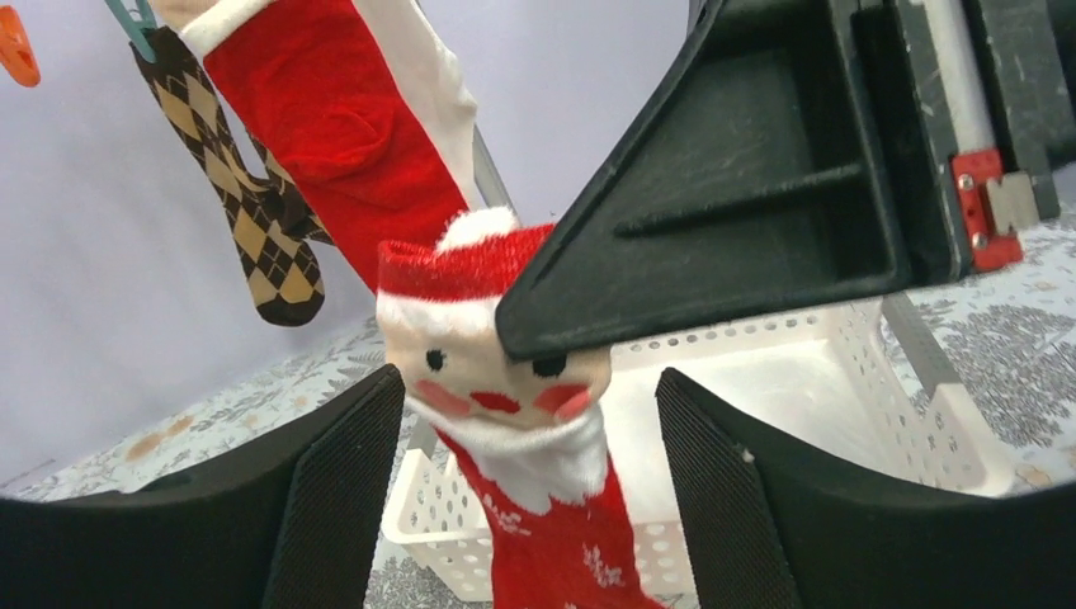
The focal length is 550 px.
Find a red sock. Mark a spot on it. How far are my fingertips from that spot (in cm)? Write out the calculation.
Where the fingertips would meet: pixel (532, 379), depth ≈ 14.9 cm
Red sock: pixel (297, 66), depth ≈ 26.6 cm
Ahead = object depth - fingertip depth = 26.6 - 14.9 = 11.7 cm
Right of the fingertips ≈ -11.7 cm
Down from the fingertips ≈ -13.9 cm
Straight-line distance = √(ahead² + right² + down²) = √(11.7² + (-11.7)² + (-13.9)²) = 21.6 cm
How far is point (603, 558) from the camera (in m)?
0.14
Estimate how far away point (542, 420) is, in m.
0.13
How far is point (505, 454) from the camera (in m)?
0.14
